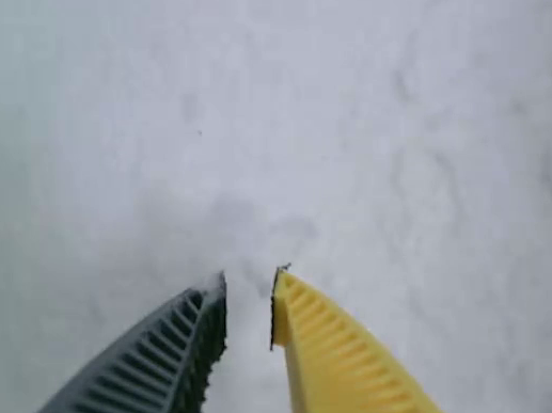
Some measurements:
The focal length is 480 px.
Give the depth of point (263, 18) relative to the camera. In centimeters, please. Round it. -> That's 16cm.
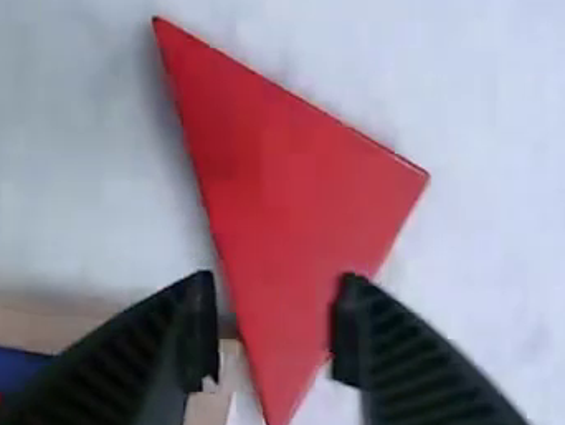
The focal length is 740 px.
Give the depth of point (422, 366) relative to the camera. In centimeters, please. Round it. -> That's 11cm.
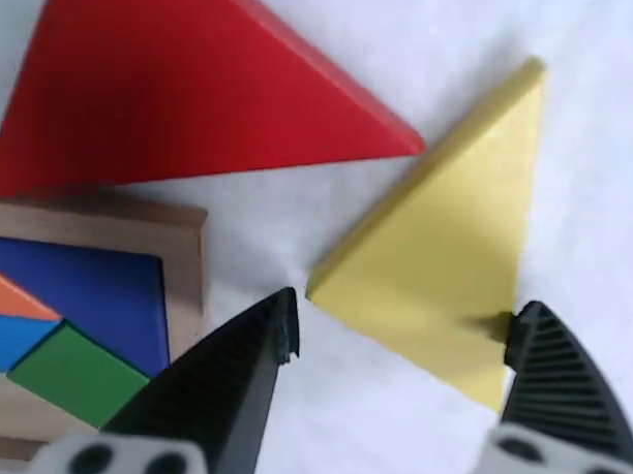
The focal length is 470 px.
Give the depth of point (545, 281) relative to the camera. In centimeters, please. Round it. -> That's 12cm.
